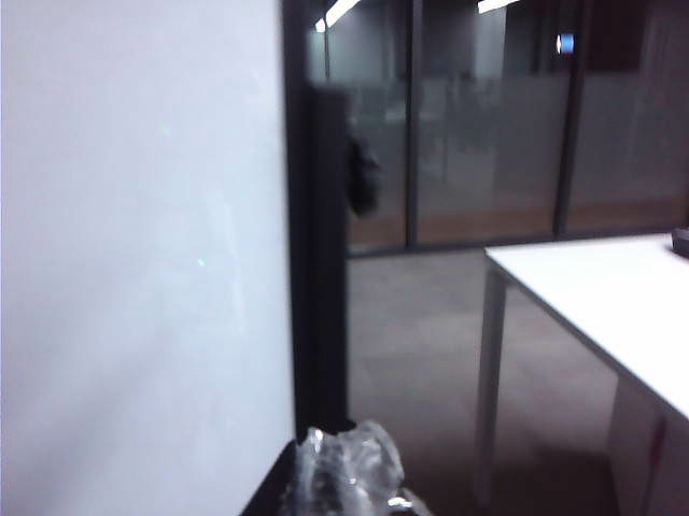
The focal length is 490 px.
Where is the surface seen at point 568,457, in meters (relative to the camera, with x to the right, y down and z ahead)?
(0.699, 0.644, 1.575)

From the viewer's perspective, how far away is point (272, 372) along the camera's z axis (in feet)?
1.083

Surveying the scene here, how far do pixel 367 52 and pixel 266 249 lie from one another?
2.966m

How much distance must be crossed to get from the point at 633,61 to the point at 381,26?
5.358ft

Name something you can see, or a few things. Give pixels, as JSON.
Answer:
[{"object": "whiteboard", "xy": [130, 270]}]

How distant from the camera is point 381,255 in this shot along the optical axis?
11.095 feet

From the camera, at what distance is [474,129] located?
10.485 feet

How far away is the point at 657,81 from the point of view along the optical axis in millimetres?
3179

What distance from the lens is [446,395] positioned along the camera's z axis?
1.904 metres

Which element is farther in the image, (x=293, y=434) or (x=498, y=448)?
(x=498, y=448)

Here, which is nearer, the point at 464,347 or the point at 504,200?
the point at 464,347

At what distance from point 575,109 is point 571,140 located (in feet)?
0.648

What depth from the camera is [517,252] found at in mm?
1209

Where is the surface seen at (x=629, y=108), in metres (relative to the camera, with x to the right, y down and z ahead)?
(1.822, -0.973, 3.218)

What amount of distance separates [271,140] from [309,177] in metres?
0.030

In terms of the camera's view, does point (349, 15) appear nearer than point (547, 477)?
No

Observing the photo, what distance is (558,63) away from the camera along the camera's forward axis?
3144 mm

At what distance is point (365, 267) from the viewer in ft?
10.541
